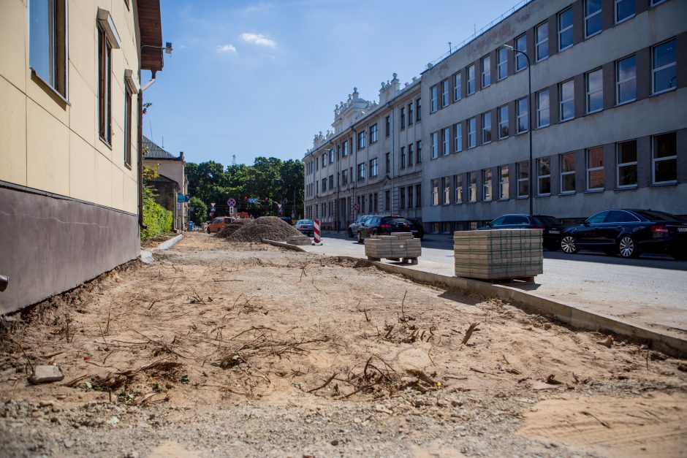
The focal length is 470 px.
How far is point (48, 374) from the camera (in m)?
3.209
